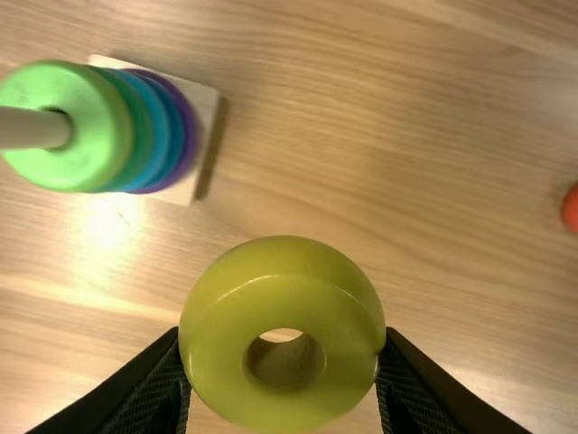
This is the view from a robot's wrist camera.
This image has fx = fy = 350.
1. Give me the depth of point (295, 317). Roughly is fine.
Close to 3 in.
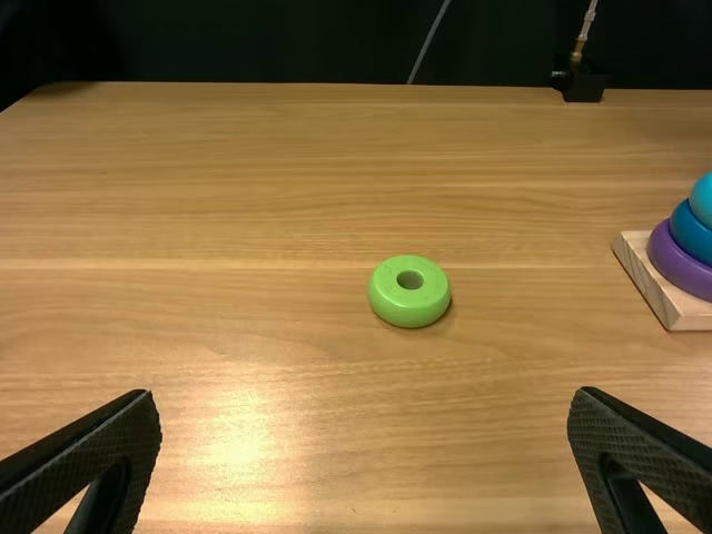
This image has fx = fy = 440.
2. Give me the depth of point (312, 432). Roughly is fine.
Close to 9 in.
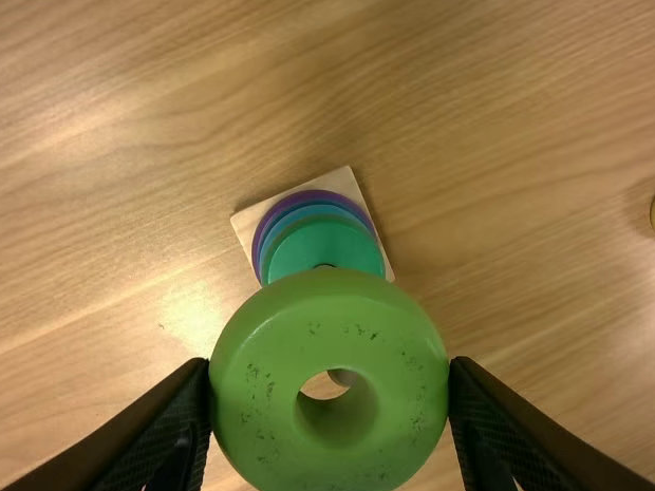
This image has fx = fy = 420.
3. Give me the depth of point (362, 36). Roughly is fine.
Close to 11 in.
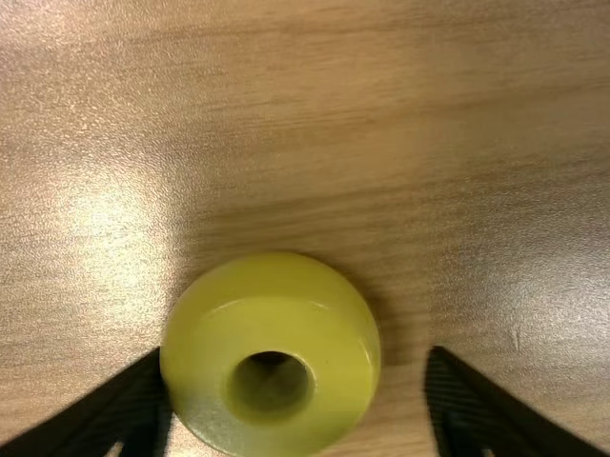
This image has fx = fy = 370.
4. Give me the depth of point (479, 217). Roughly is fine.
Close to 4 in.
